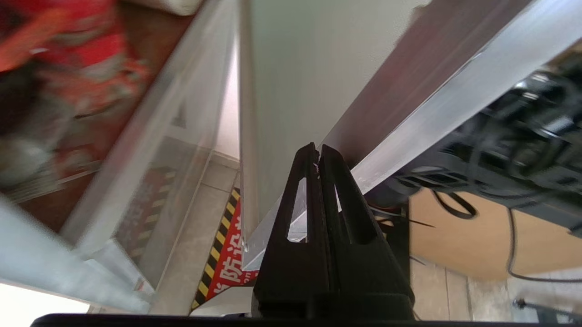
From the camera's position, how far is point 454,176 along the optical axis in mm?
362

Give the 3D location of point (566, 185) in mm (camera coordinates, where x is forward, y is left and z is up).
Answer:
(329, -311, -19)

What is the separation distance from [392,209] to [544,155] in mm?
232

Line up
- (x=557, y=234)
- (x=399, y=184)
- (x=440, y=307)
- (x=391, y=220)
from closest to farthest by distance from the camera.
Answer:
(x=399, y=184) < (x=391, y=220) < (x=557, y=234) < (x=440, y=307)

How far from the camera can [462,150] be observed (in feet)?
1.069

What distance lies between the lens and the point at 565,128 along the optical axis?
10.90 inches

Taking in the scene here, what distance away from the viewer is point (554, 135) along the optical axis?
0.285m

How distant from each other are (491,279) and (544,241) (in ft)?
2.786

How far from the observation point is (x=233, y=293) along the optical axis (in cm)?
100.0

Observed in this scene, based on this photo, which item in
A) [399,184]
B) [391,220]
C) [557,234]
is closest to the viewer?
[399,184]

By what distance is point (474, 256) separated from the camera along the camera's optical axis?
5.172 feet

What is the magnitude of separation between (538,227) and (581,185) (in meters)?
0.973

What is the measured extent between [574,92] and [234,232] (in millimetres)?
1302

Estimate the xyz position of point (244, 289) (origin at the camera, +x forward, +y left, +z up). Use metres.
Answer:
(1.017, 0.161, -0.421)

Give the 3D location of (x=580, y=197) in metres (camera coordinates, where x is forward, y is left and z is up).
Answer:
(0.383, -0.380, -0.038)

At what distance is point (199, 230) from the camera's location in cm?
134.5

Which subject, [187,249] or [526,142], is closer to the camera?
[526,142]

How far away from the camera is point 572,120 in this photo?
0.270m

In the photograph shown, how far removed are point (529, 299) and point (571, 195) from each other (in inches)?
82.18

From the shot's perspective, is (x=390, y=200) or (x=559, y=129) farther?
(x=390, y=200)

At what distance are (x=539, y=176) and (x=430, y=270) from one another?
5.369 ft

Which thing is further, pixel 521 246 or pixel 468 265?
pixel 468 265

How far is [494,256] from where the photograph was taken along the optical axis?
1526 millimetres
